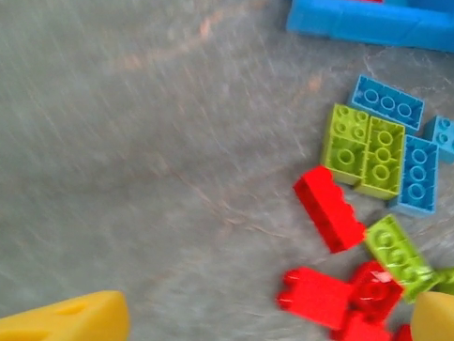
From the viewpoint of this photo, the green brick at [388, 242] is 296 millimeters away.
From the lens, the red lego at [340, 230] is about 268 millimeters away.
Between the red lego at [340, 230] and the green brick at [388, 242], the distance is 54 millimeters.
